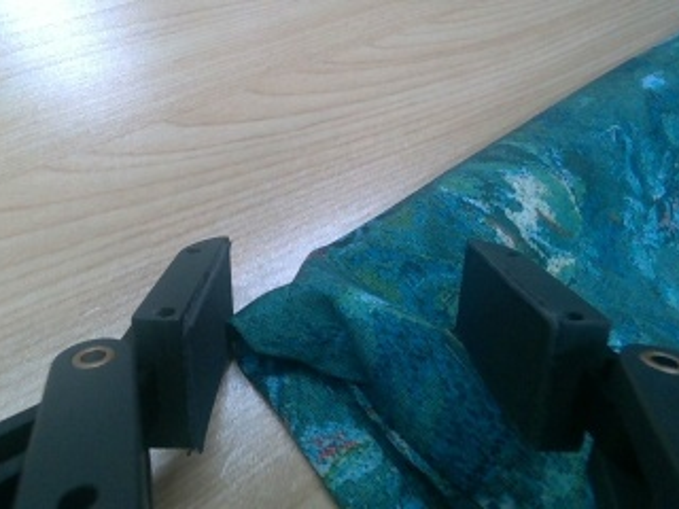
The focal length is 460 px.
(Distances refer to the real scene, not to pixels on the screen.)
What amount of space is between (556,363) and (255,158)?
9.7 cm

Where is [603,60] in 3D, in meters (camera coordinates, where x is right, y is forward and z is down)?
(0.110, 0.200, -0.081)

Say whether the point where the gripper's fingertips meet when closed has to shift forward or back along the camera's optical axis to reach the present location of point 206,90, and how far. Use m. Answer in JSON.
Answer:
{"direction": "forward", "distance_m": 0.031}

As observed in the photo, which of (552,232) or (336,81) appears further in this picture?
(336,81)

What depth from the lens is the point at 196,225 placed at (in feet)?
0.392

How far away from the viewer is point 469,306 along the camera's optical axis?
0.308ft

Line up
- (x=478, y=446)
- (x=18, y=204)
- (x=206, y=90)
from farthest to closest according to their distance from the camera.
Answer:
(x=206, y=90)
(x=18, y=204)
(x=478, y=446)

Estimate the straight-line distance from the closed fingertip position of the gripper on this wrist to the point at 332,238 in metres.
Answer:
0.018

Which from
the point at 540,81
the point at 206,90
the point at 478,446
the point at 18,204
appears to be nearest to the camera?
the point at 478,446

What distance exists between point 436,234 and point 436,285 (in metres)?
0.012

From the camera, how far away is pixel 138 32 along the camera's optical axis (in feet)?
0.499

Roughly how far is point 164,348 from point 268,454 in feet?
0.136

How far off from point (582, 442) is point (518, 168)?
0.069m

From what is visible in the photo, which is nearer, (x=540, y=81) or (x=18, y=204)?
(x=18, y=204)

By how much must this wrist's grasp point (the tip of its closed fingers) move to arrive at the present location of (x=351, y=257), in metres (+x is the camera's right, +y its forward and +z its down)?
(0.001, -0.013, -0.007)

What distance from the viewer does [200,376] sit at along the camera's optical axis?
0.074 meters

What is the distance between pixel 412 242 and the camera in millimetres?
103

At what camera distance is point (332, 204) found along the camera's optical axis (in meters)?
0.133

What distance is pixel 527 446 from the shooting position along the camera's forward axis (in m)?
0.082

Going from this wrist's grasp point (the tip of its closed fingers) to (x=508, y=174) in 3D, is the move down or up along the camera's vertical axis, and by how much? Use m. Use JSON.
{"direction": "up", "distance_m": 0.027}

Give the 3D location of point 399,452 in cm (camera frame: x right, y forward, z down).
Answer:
(1.1, 8.3, 3.5)

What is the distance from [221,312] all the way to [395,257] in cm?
3.9

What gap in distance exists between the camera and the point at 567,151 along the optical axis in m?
0.142

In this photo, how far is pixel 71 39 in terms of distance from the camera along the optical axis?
144 mm

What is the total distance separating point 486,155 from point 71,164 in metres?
0.114

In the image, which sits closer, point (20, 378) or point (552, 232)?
point (20, 378)

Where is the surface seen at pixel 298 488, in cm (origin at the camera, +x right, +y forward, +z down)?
(-0.9, 9.4, 4.8)
